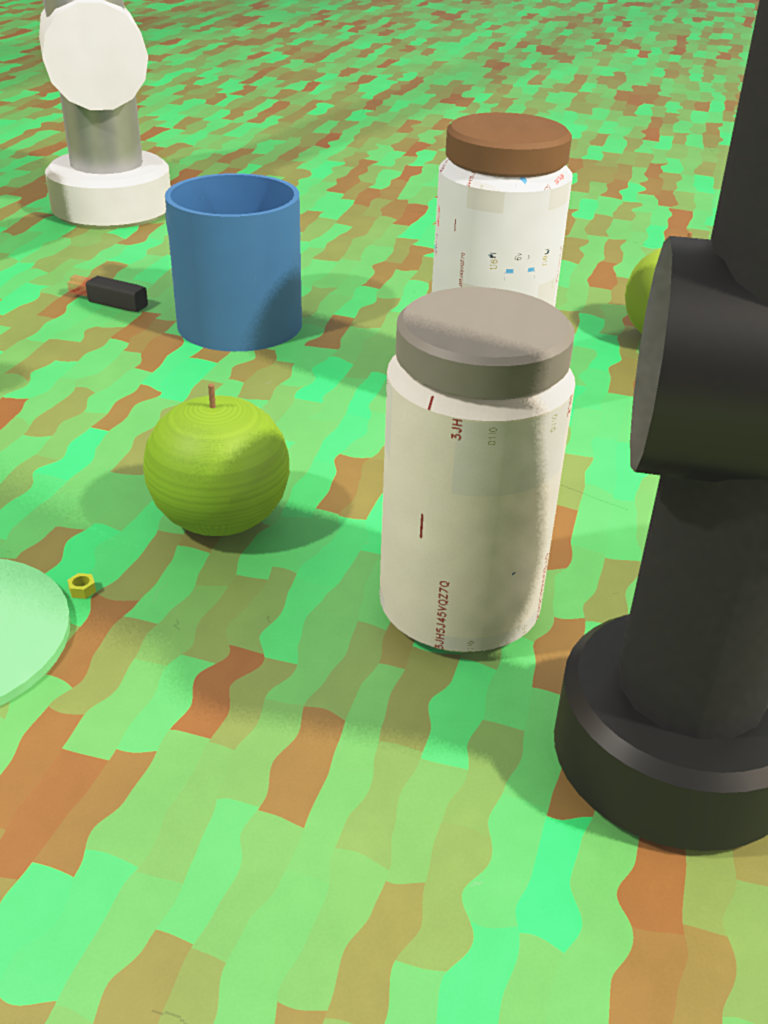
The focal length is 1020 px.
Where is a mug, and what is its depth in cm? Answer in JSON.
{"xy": [235, 260], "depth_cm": 55.7}
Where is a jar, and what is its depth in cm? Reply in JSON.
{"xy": [473, 464], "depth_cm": 33.2}
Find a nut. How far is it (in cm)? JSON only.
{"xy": [83, 582], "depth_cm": 41.2}
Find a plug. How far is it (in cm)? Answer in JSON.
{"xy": [110, 292], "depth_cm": 62.5}
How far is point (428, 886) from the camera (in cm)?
30.4
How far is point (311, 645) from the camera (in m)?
0.388
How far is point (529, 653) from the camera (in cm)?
38.8
